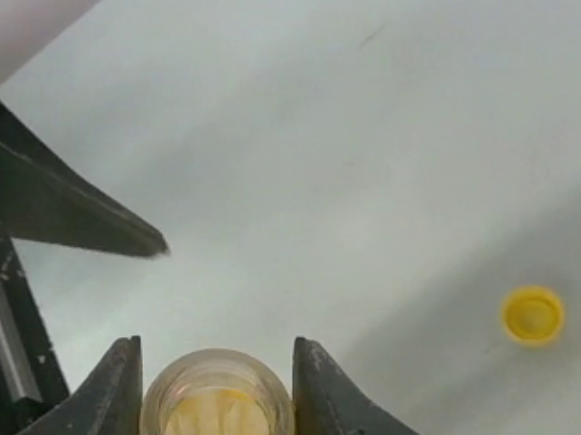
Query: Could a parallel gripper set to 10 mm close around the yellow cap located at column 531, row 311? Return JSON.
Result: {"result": false}
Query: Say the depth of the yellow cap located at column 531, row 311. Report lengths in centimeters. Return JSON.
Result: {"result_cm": 36.9}
